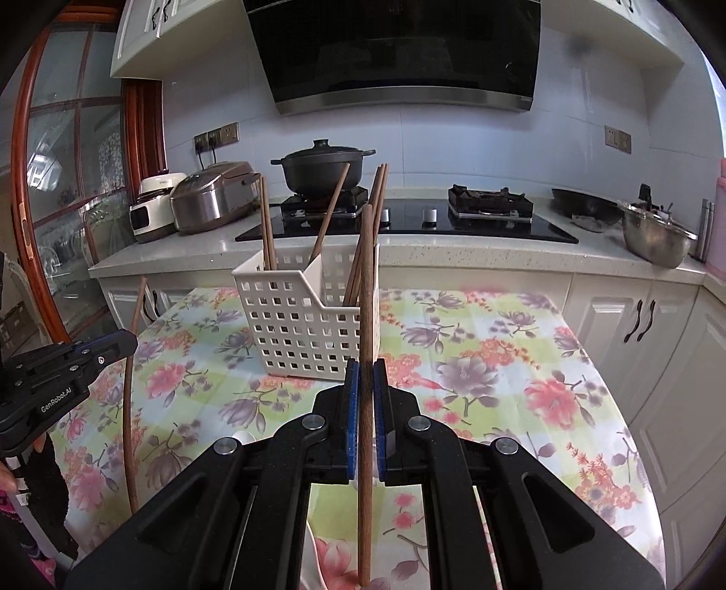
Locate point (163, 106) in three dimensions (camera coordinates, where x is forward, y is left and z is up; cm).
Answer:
(88.7, 103.3, 98.9)

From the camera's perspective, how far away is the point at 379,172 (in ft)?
1.011

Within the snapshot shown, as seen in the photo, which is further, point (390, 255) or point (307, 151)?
point (307, 151)

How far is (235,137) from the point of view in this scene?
3.129 feet

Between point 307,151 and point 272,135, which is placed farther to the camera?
point 272,135

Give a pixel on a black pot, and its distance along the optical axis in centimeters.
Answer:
[325,168], 64.6 centimeters

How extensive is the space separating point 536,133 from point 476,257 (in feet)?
2.560

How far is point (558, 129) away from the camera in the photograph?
0.738m

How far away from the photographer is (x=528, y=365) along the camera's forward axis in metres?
0.321

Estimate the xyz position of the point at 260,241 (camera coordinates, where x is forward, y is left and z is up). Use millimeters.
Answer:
(583, 231, 129)

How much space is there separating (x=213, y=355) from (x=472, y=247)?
18.28 inches

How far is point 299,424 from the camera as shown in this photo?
0.076 m

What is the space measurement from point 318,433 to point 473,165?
1.064 m

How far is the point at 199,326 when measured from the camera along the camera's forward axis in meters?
0.461

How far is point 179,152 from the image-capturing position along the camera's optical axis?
3.310ft

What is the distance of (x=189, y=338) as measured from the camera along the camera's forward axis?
425mm

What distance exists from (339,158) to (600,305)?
0.737m

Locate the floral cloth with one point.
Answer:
(499, 363)

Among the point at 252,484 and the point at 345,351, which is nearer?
the point at 252,484

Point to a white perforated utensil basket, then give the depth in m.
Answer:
(300, 327), 0.292 m
